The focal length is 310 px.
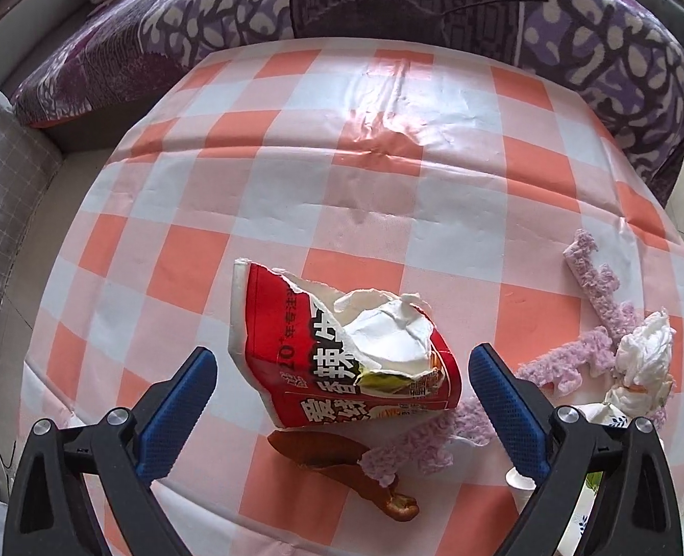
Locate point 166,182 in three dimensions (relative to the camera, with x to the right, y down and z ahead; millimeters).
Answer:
(-146, -78, 223)

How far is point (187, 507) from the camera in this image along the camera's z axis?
0.461ft

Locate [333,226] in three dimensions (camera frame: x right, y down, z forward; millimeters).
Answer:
(-5, -31, 186)

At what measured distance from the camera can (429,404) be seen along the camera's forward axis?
11.5cm

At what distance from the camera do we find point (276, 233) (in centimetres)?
19.1

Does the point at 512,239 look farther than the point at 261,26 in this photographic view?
No

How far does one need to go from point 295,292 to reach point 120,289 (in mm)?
176

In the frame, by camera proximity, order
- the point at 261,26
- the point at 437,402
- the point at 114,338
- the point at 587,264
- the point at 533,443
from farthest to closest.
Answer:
1. the point at 261,26
2. the point at 114,338
3. the point at 587,264
4. the point at 437,402
5. the point at 533,443

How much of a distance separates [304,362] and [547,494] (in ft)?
0.284

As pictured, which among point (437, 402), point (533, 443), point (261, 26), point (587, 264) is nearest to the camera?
point (533, 443)

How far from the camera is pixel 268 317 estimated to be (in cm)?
11.0

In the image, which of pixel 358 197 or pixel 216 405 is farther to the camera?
pixel 358 197

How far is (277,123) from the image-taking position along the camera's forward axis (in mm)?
215

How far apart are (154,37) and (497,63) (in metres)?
0.490

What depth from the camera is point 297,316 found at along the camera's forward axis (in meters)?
0.112

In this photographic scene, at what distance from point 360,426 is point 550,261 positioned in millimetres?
143

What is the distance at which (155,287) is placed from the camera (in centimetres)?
19.4

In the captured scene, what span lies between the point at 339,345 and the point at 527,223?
13.8 cm

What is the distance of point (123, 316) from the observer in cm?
19.2

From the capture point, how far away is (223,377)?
0.168 metres

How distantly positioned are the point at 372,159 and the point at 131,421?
0.187 meters

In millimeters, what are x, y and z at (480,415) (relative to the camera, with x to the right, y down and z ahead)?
(65, 66, 128)

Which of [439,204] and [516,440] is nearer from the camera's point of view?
[516,440]
